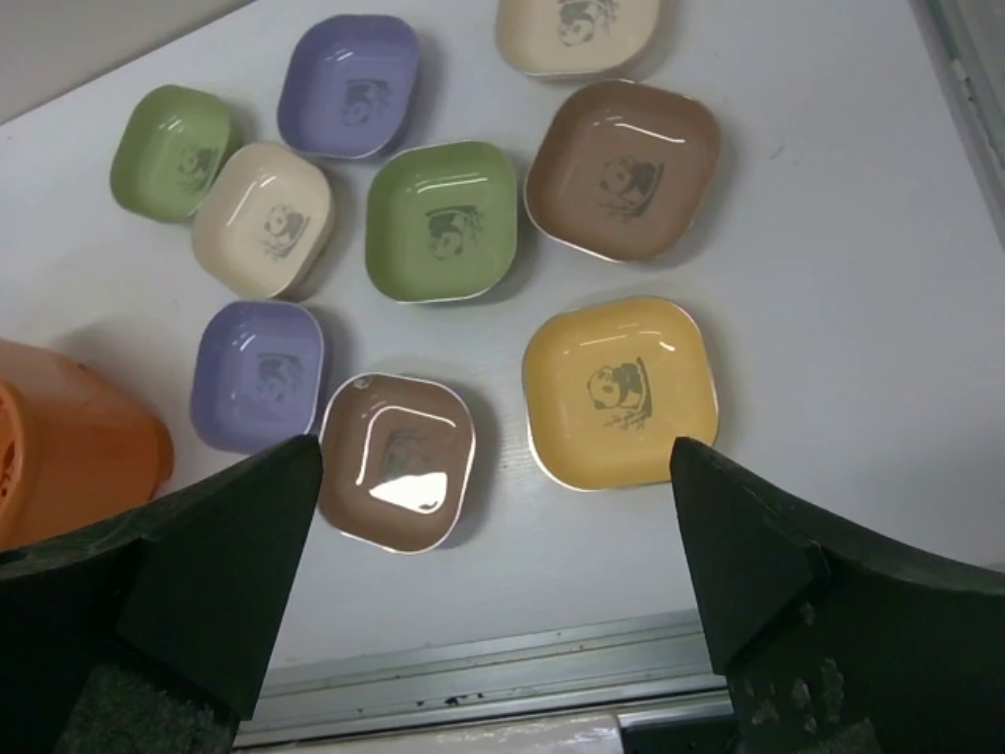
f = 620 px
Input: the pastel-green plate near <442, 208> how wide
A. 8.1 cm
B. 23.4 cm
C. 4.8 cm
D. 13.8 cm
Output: D. 13.8 cm
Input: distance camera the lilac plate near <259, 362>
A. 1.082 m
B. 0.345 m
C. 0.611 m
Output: C. 0.611 m
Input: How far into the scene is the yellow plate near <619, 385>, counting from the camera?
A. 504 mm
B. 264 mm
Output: A. 504 mm
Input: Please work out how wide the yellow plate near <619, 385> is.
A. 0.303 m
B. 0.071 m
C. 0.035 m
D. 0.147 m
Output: D. 0.147 m
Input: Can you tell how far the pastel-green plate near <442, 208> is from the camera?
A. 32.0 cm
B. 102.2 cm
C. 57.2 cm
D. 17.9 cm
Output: C. 57.2 cm
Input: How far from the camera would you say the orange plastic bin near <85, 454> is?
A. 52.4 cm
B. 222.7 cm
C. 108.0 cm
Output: A. 52.4 cm
